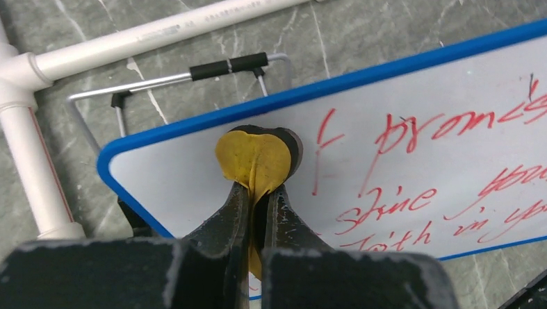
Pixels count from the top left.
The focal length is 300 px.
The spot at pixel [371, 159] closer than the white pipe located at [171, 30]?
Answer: Yes.
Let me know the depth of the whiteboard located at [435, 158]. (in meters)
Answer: 0.164 meters.
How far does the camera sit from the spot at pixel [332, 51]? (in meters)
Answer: 0.350 meters.
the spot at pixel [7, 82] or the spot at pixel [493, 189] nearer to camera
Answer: The spot at pixel [493, 189].
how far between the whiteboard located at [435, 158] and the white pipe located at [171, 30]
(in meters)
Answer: 0.271 meters.
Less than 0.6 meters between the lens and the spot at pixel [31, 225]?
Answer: Yes.
